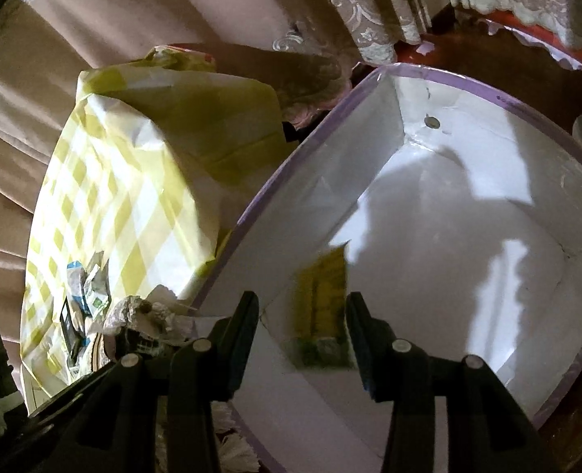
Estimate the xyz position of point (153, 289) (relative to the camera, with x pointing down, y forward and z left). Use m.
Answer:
(0.049, 0.206, 0.128)

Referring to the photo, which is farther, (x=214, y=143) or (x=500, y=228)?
(x=214, y=143)

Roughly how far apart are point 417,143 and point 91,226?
58.9 cm

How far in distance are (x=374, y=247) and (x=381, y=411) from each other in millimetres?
172

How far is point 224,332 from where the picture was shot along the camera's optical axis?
0.086m

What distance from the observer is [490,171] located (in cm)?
17.9

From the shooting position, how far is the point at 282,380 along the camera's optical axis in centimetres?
23.5

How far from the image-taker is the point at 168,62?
43.8 centimetres

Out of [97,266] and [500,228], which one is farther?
[97,266]

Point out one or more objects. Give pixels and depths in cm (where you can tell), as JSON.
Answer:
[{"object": "white lilac-rimmed box", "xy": [482, 232], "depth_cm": 19.1}, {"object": "blurred yellow snack packet", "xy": [324, 306]}]

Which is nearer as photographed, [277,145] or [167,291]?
[167,291]

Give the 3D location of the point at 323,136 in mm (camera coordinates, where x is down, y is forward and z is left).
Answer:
(-79, 188, -25)

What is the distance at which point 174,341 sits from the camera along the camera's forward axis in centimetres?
17.6

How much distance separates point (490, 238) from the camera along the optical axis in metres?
0.185

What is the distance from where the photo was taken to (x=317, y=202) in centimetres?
23.6

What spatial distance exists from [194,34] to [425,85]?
0.593 meters

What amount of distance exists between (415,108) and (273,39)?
550 mm

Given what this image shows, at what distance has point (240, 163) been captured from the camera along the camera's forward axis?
1.249 ft
